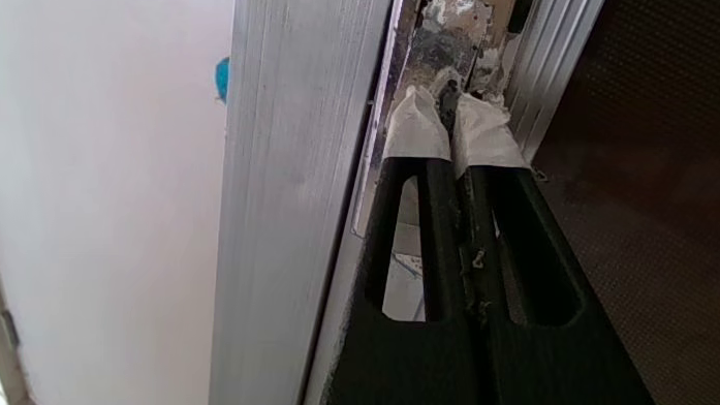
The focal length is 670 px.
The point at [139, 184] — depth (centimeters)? 66.2 cm
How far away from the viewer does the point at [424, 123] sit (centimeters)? 12.3 cm
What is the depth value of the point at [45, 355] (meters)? 1.095 m
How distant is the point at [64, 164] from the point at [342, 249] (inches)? 25.1 in
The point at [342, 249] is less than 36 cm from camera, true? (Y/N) Y
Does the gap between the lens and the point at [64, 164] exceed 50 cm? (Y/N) Y
